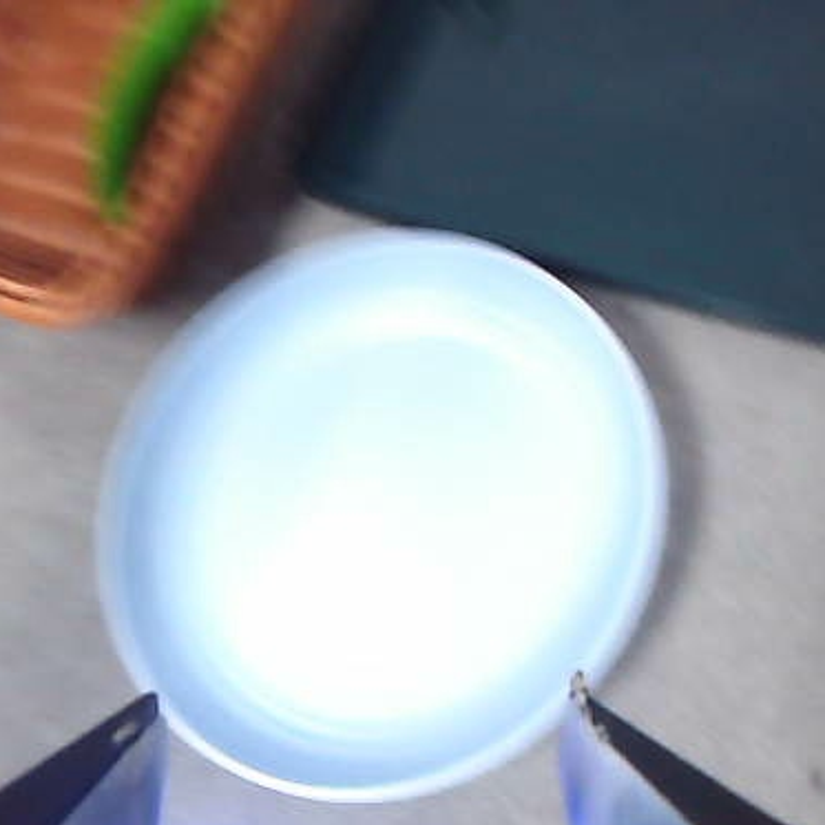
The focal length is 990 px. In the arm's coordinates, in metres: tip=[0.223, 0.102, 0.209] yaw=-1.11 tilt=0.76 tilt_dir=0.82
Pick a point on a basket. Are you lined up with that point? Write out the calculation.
Basket: at (18, 175)
Going straight down, the gripper lands at: (561, 808)
Offset right in the picture ≈ -0.232 m
Offset up in the picture ≈ 0.284 m
Picture right, in the arm's axes = (cos(yaw), sin(yaw)) = (cos(-1.11), sin(-1.11)) = (0.445, -0.896)
Picture up, in the arm's axes = (-sin(yaw), cos(yaw)) = (0.896, 0.445)
Move = offset right * picture right + offset up * picture up = -0.232 * (0.445, -0.896) + 0.284 * (0.896, 0.445) = (0.151, 0.334) m
Target = tip + move = (0.223, 0.102) + (0.151, 0.334) = (0.374, 0.436) m
Length of the move = sqrt(0.151^2 + 0.334^2) = 0.367 m
Lined up (within 0.02 m)? 0.367 >= 0.02, so no
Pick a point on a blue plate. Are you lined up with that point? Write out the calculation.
Blue plate: at (379, 509)
Going straight down, the gripper lands at: (561, 808)
Offset right in the picture ≈ -0.060 m
Offset up in the picture ≈ 0.106 m
Picture right, in the arm's axes = (cos(yaw), sin(yaw)) = (cos(-1.11), sin(-1.11)) = (0.445, -0.896)
Picture up, in the arm's axes = (-sin(yaw), cos(yaw)) = (0.896, 0.445)
Move = offset right * picture right + offset up * picture up = -0.060 * (0.445, -0.896) + 0.106 * (0.896, 0.445) = (0.068, 0.101) m
Target = tip + move = (0.223, 0.102) + (0.068, 0.101) = (0.291, 0.203) m
Length of the move = sqrt(0.068^2 + 0.101^2) = 0.122 m
Lined up (within 0.02 m)? 0.122 >= 0.02, so no
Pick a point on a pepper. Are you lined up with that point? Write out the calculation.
Pepper: at (144, 78)
Going straight down, the gripper lands at: (561, 808)
Offset right in the picture ≈ -0.145 m
Offset up in the picture ≈ 0.283 m
Picture right, in the arm's axes = (cos(yaw), sin(yaw)) = (cos(-1.11), sin(-1.11)) = (0.445, -0.896)
Picture up, in the arm's axes = (-sin(yaw), cos(yaw)) = (0.896, 0.445)
Move = offset right * picture right + offset up * picture up = -0.145 * (0.445, -0.896) + 0.283 * (0.896, 0.445) = (0.189, 0.256) m
Target = tip + move = (0.223, 0.102) + (0.189, 0.256) = (0.412, 0.358) m
Length of the move = sqrt(0.189^2 + 0.256^2) = 0.318 m
Lined up (within 0.02 m)? 0.318 >= 0.02, so no
